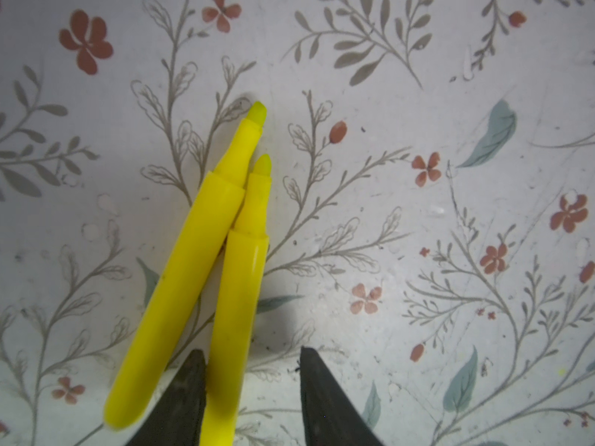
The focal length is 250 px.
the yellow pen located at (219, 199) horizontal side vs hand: Left
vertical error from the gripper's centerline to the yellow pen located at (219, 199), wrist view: Up by 5.7 cm
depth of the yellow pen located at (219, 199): 8.1 cm
